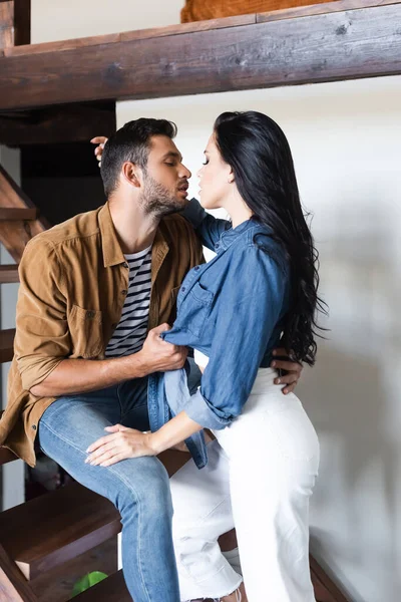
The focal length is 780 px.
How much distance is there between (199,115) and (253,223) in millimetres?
1320

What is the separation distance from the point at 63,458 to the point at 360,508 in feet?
4.68

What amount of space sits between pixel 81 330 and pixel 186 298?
317 mm

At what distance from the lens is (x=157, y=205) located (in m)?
2.26

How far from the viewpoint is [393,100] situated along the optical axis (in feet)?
9.23

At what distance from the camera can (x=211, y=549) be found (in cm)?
235

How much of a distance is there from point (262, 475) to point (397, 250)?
1.24 metres

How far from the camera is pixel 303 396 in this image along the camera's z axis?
10.3 feet

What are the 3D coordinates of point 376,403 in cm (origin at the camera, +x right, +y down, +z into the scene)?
(67, 39, 297)

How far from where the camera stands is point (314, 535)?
319 cm

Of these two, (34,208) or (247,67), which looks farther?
(34,208)

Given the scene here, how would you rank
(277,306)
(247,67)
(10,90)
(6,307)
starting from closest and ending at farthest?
1. (277,306)
2. (247,67)
3. (10,90)
4. (6,307)

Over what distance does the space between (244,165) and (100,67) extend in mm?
781

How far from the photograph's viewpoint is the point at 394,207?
2844 millimetres

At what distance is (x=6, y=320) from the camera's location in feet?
15.6

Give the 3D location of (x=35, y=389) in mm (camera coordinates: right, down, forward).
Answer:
(-450, 242, 2141)

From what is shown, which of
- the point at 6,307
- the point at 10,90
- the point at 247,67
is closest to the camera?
the point at 247,67

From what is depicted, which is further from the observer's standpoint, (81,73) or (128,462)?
(81,73)

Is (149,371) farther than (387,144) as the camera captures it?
No

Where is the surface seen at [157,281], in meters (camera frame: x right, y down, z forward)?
(-0.13, -0.06, 2.38)

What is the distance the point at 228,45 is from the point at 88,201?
2.98 metres

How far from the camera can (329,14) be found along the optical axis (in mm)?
2143

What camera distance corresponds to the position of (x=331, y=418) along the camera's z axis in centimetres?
307
